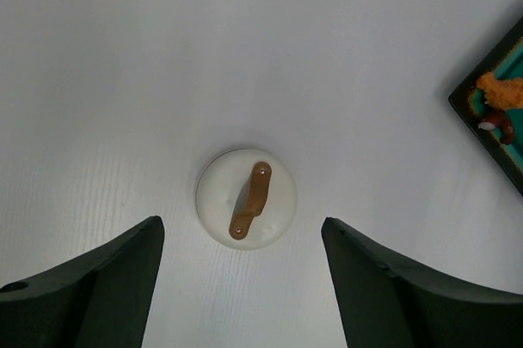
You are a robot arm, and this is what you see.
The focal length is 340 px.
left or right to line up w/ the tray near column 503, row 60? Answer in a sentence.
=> I'm going with right.
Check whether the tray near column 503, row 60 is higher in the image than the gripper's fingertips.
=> Yes.
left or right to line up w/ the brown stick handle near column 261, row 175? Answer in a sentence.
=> I'm going with right.
